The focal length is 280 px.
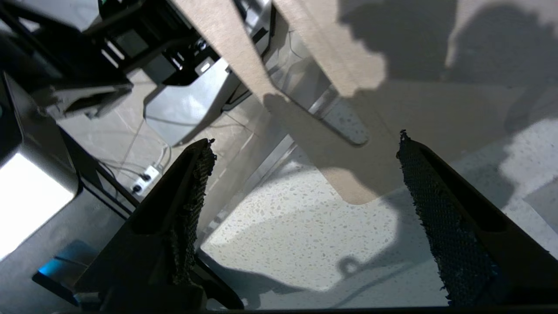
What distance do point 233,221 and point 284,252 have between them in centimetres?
6.3

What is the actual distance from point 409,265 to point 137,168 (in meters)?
1.111

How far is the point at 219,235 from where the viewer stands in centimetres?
28.7

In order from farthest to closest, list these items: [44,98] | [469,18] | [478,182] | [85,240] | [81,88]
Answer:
[81,88] > [44,98] > [85,240] > [478,182] > [469,18]

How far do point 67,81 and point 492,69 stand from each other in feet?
1.505

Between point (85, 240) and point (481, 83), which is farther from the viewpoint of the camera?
point (85, 240)

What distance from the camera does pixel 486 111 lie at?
192 millimetres

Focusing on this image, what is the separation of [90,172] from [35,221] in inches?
2.28

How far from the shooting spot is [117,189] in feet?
0.919

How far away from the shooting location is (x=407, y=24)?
169 mm

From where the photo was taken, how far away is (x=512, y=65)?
17.5 centimetres

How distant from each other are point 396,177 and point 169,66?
836mm

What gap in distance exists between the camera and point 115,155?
1.125 m

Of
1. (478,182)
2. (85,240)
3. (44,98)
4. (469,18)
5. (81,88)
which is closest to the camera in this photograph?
(469,18)

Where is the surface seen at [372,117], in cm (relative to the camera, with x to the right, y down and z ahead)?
(6.7, -3.1, 20.0)

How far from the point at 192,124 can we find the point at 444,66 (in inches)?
32.01

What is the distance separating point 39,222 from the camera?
24.3 centimetres

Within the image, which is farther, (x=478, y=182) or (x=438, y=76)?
(x=478, y=182)

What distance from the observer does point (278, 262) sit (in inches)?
11.70

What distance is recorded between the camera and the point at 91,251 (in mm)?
268

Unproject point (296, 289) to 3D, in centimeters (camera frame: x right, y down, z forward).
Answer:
(2.1, 14.7, 31.8)

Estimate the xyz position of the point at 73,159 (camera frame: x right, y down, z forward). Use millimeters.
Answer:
(-187, -1, 253)

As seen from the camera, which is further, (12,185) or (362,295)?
(362,295)
